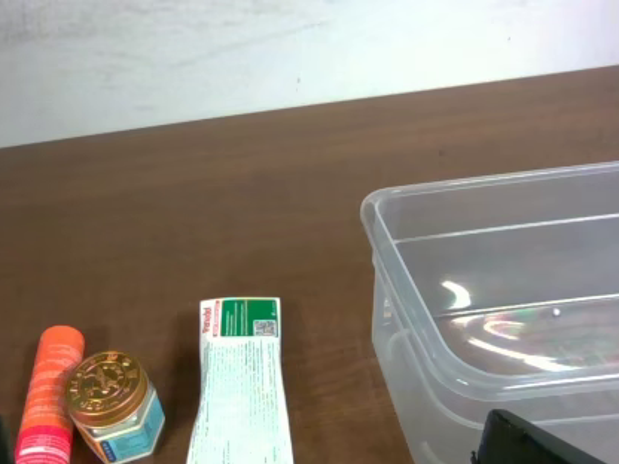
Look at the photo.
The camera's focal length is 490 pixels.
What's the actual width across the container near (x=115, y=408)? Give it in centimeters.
4.0 cm

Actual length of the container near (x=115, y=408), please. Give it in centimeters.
5.9 cm

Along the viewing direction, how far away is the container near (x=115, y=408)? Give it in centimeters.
23.2 cm

